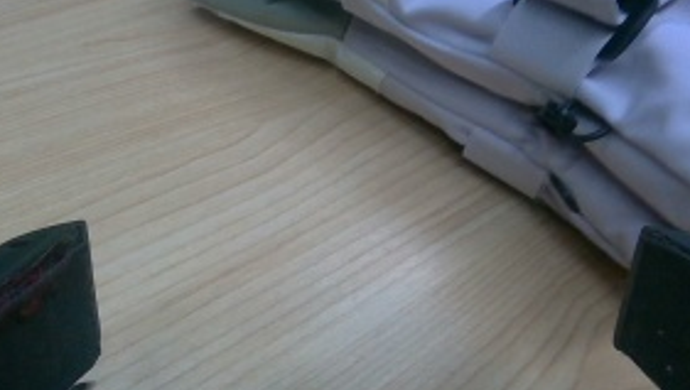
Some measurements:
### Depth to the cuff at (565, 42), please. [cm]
13.1 cm

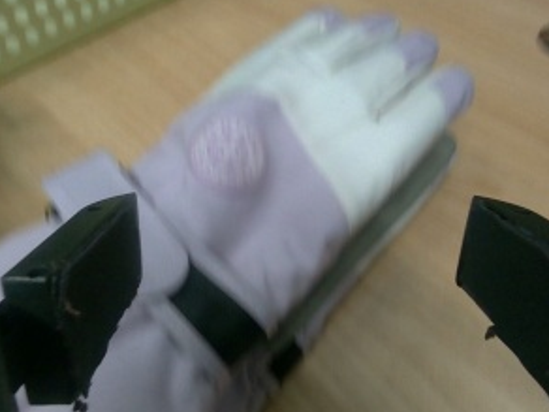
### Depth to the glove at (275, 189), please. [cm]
14.8 cm

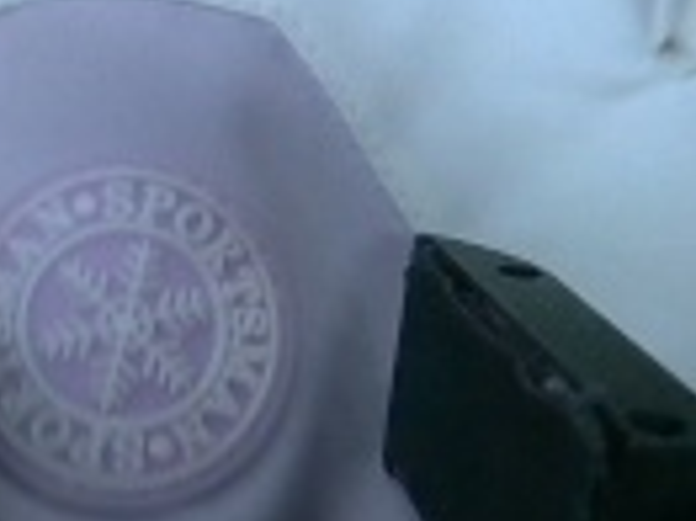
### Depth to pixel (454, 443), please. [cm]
9.1 cm

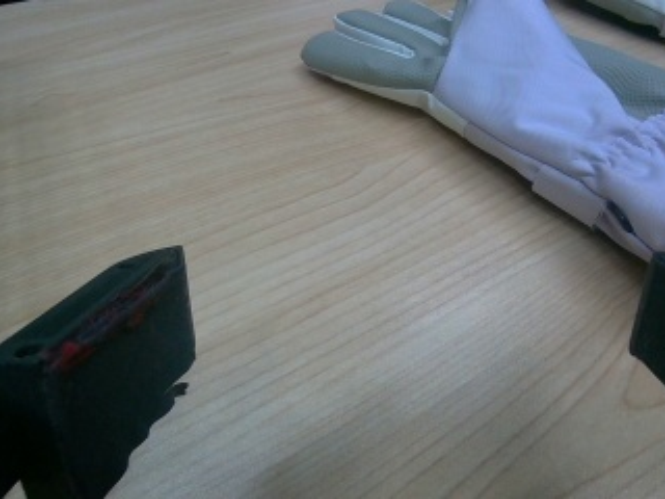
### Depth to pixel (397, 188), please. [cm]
18.6 cm

